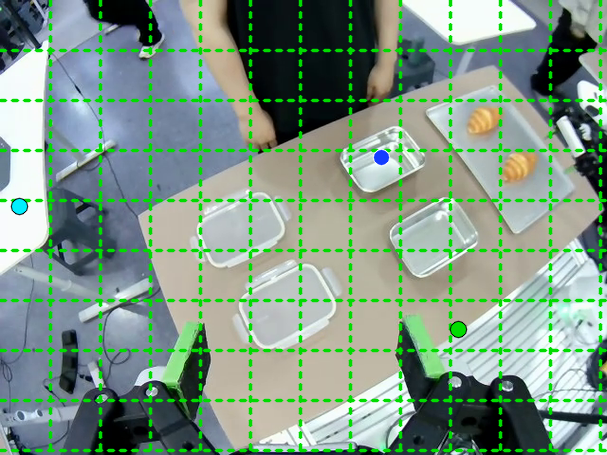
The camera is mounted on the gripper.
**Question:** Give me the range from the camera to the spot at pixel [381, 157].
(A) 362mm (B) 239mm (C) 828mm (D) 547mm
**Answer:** (C) 828mm

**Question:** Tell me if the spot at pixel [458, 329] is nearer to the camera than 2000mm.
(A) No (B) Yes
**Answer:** (B) Yes

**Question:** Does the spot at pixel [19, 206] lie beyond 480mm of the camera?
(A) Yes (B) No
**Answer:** (A) Yes

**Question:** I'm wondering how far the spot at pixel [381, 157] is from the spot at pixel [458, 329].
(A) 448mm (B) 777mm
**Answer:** (A) 448mm

